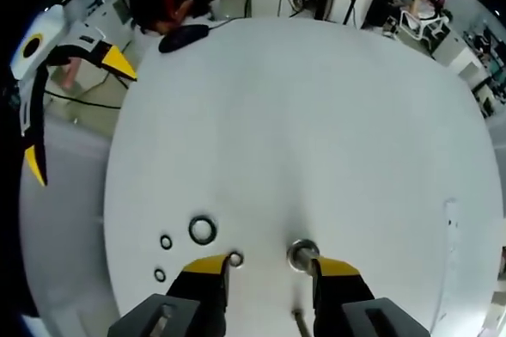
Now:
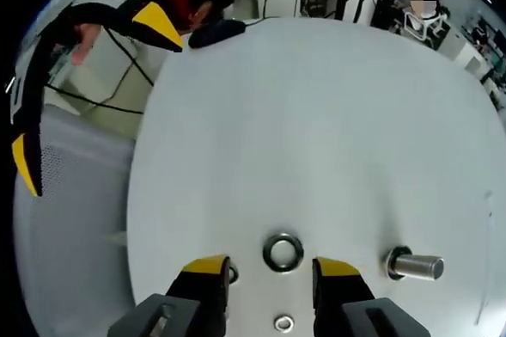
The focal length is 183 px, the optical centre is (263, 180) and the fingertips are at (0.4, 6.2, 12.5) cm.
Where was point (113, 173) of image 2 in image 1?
[93, 163]
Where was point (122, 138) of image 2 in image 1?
[100, 135]
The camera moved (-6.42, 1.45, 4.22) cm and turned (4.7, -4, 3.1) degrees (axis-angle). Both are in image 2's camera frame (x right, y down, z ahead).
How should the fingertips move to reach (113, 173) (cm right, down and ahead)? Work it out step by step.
In image 1: (93, 163)
Lens distortion: too large to triangulate
Depth by eye: about 17.5 cm
Right of the camera: about -19.0 cm
Down from the camera: about -0.9 cm
From the fingertips = (right, down, depth) - fingertips = (-19.0, -0.9, 17.5) - (0.4, 6.2, 12.5) = (-19.4, -7.1, 5.0) cm
Is that point where the fingertips would close? no
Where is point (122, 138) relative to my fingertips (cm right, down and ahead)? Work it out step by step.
In image 1: (100, 135)
Lens distortion: too large to triangulate
Depth by eye: about 18.6 cm
Right of the camera: about -18.8 cm
Down from the camera: about -5.5 cm
From the fingertips = (right, down, depth) - fingertips = (-18.8, -5.5, 18.6) - (0.4, 6.2, 12.5) = (-19.2, -11.7, 6.1) cm
Is that point where the fingertips would close? no
